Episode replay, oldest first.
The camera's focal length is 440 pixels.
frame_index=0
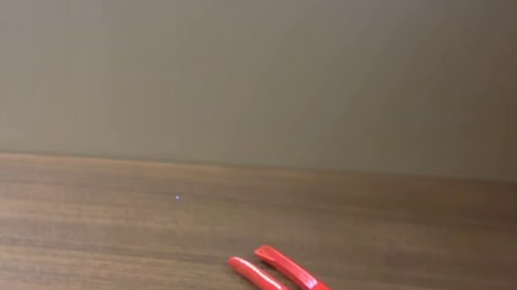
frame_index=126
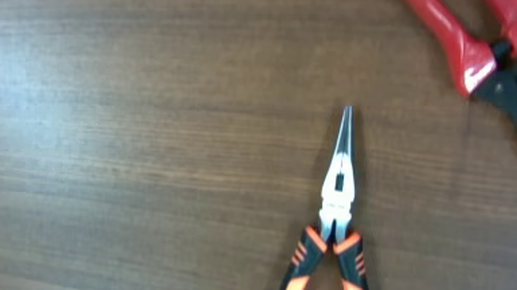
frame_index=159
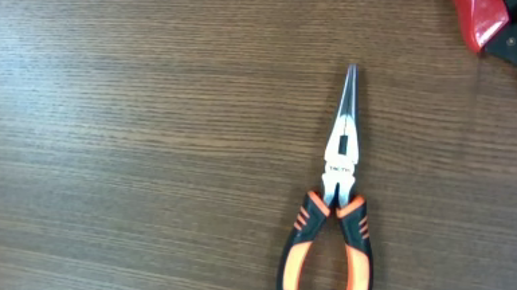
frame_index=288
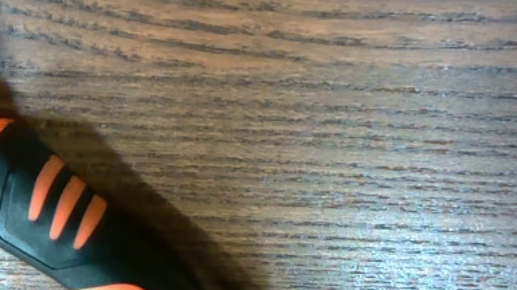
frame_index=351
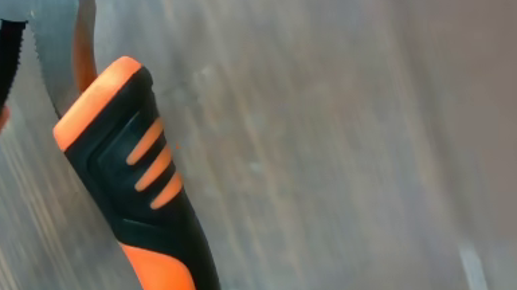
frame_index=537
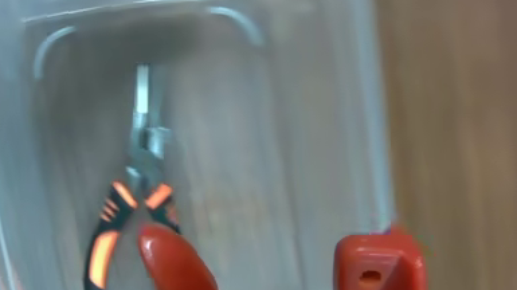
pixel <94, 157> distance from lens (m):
0.266
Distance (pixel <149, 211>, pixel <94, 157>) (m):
0.050
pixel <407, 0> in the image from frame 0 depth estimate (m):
0.580
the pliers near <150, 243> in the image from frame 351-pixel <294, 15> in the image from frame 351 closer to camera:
pliers near <150, 243> in the image from frame 351
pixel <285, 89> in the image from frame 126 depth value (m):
0.286
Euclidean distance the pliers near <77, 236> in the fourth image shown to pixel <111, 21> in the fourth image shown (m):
0.036
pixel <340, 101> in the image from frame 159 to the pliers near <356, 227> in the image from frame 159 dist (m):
0.073
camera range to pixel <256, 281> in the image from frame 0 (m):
0.388
